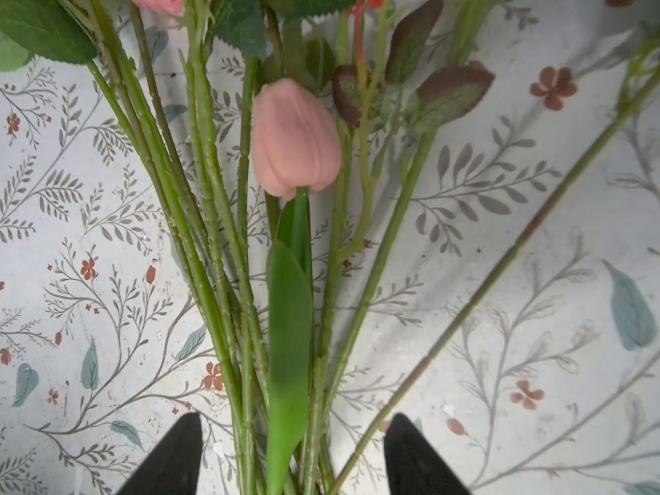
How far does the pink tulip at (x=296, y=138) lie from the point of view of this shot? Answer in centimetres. Its depth is about 11.5 cm.
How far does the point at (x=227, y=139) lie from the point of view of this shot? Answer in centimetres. Its depth is about 17.3 cm.
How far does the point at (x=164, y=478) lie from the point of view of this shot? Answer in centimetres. Its depth is about 6.5 cm.
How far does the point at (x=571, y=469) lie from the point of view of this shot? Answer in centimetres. Its depth is about 14.8 cm.
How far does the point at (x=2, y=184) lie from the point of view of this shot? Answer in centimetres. Its depth is about 20.0 cm.
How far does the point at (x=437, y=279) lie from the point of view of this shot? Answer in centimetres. Its depth is about 15.6 cm.
